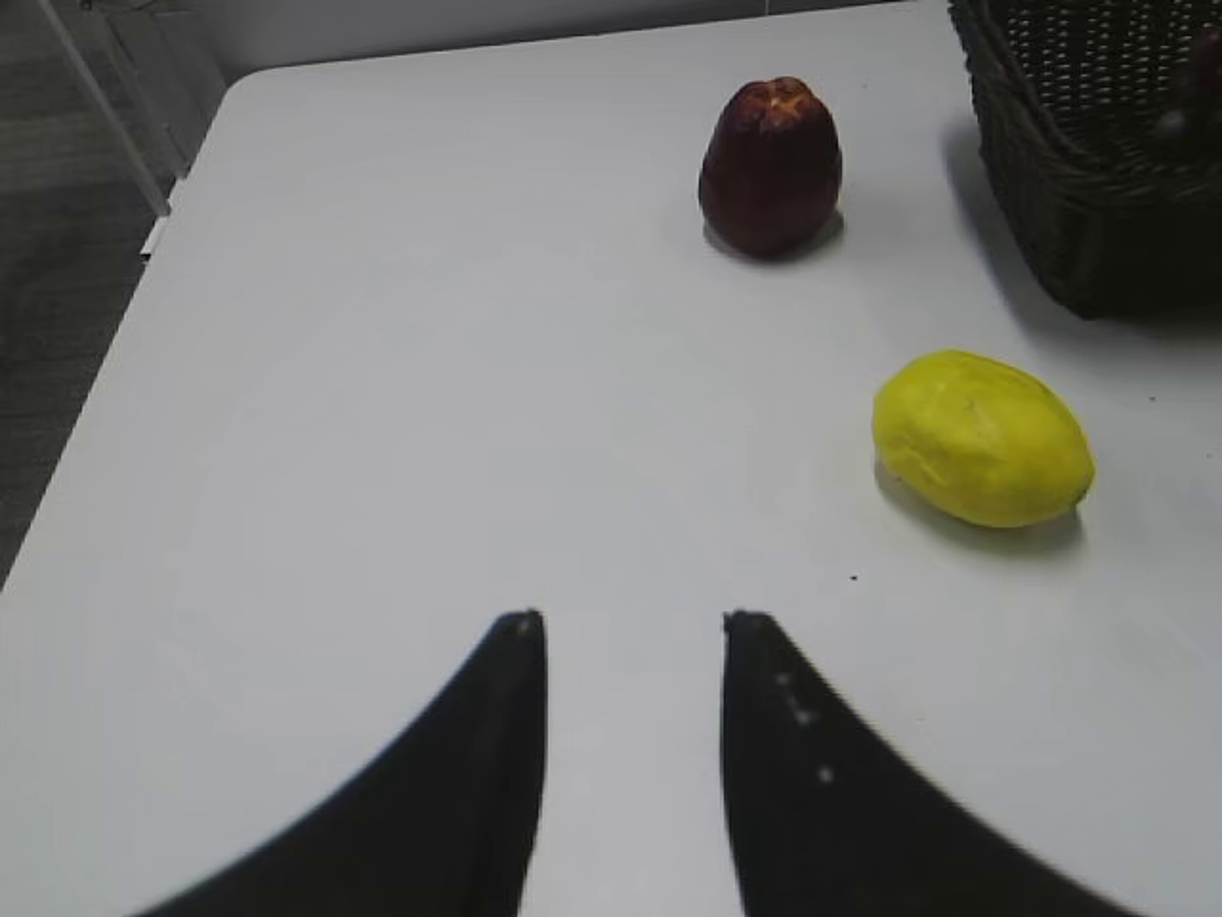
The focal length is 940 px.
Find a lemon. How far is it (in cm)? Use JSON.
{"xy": [984, 436], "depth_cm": 33.0}
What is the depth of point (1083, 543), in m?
0.358
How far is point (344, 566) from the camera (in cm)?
37.7
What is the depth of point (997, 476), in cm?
33.0
